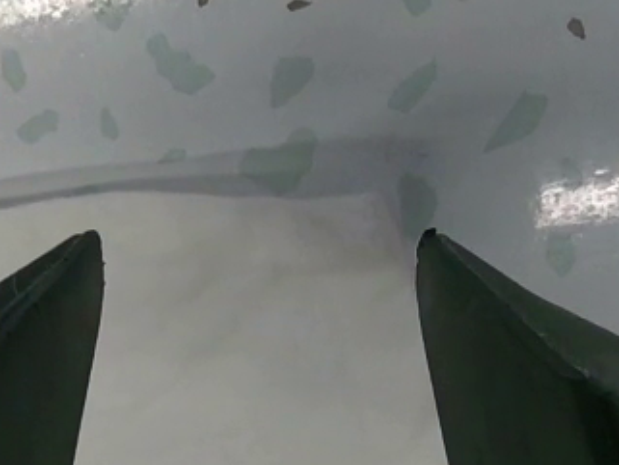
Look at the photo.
- Find the real distance, not the image one, between the cloth near [249, 440] and the surface at [515, 136]. I need it in centimeters. Digits only.
= 11.8
- how far apart the surface at [334, 280] and the surface at [332, 251]
I need it in centimeters. Digits only.
= 0.8
- depth of the cloth near [249, 440]
I need it in centimeters. Digits only.
= 23.0
- Length of the straight line joining the surface at [321, 259] and the surface at [191, 130]? I need it in centimeters. Digits only.
= 4.8
- Tell me the distance from the camera to the surface at [332, 251]. I need it in centimeters. Digits only.
= 20.3
- The surface at [373, 147] is how far from the surface at [334, 64]? I need it in centimeters. Digits only.
= 2.3
- How far does the camera sit from the surface at [321, 259]? I need it in centimeters. Digits only.
= 20.5
